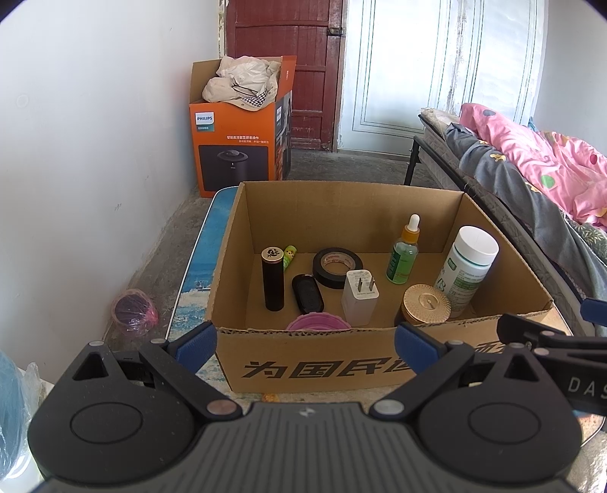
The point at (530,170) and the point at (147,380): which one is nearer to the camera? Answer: The point at (147,380).
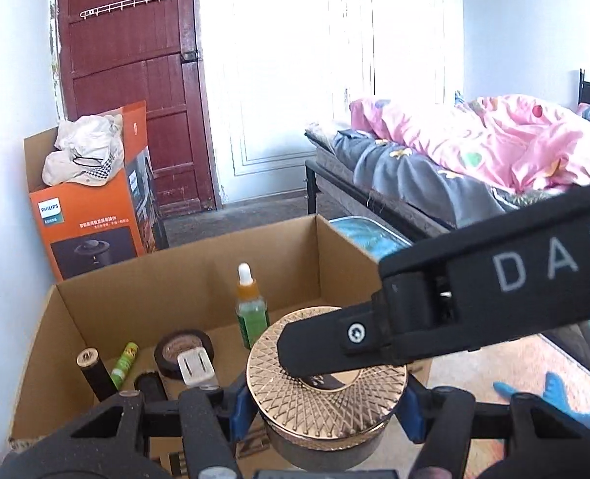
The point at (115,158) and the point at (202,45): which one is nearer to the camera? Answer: The point at (115,158).
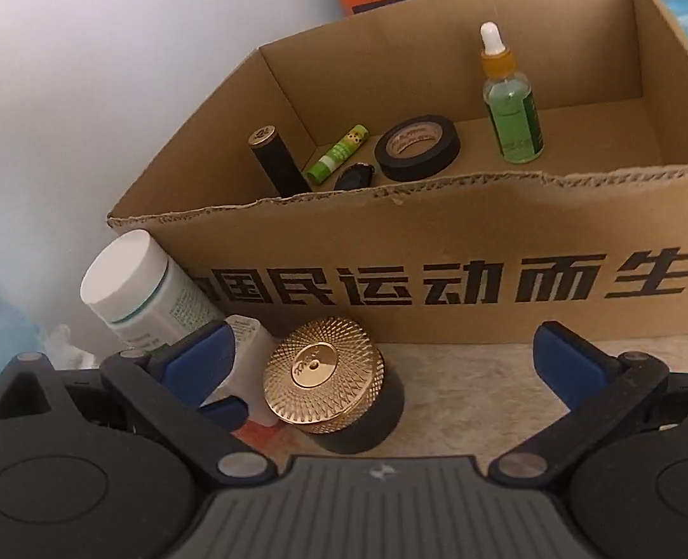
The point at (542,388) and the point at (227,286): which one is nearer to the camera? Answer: The point at (542,388).
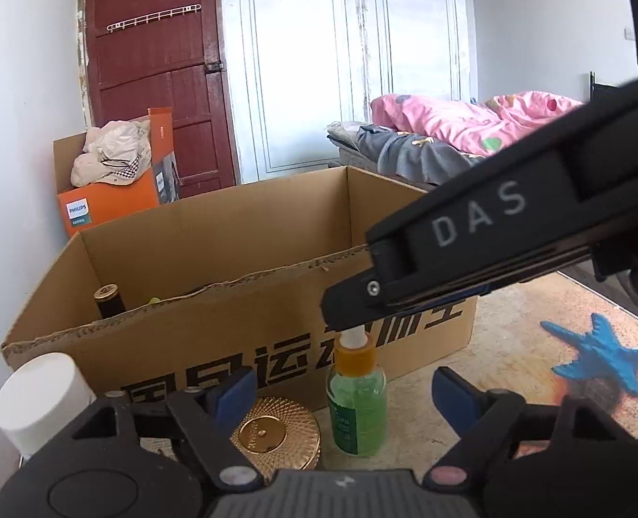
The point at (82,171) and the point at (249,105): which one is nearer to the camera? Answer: The point at (82,171).
